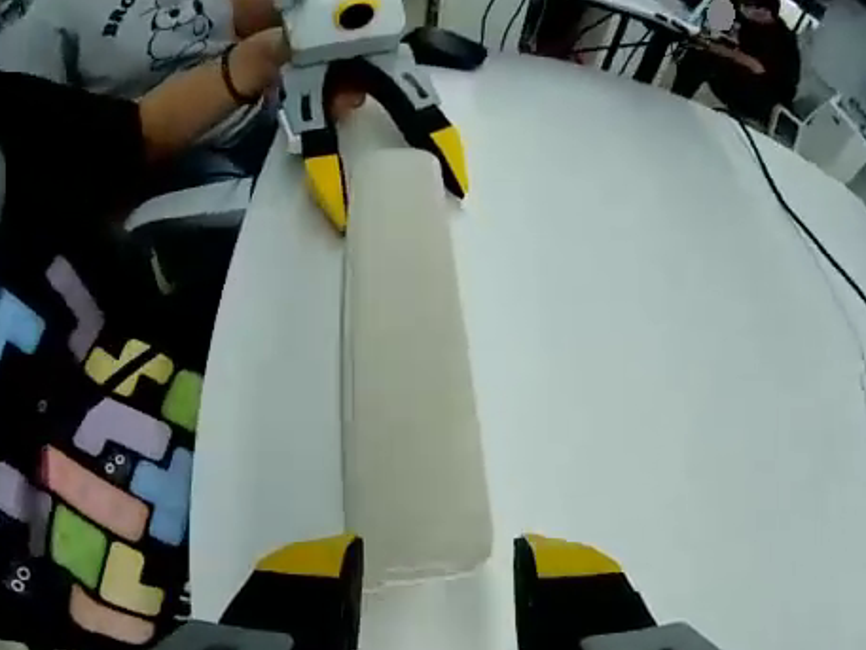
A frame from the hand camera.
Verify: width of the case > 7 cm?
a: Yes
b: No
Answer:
b: No
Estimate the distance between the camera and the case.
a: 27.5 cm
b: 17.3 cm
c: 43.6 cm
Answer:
b: 17.3 cm
